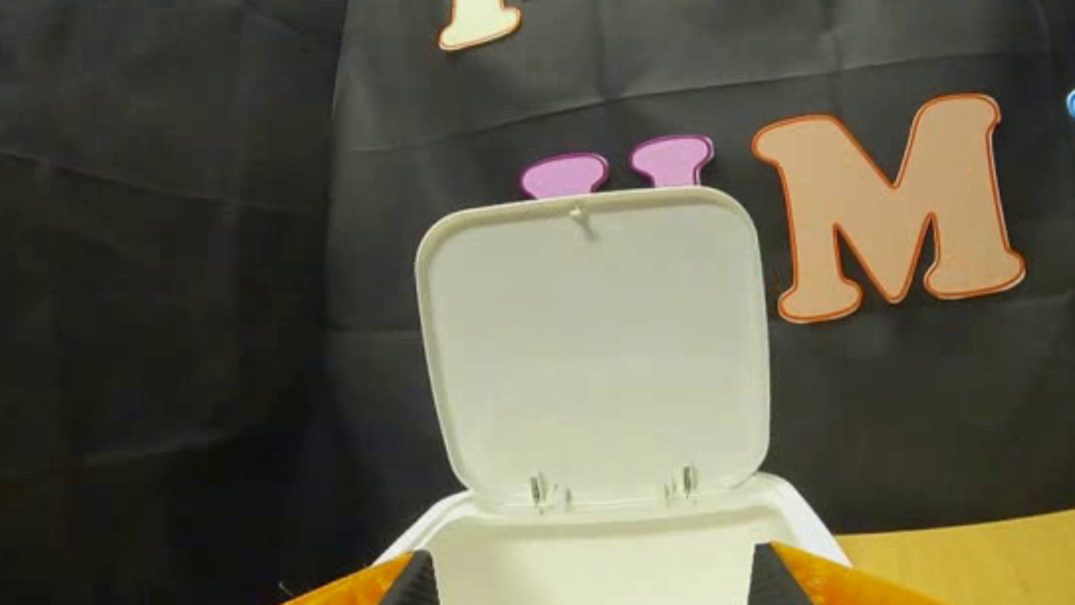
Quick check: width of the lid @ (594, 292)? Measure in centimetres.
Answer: 19.4 cm
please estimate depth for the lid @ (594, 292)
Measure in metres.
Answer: 0.338 m
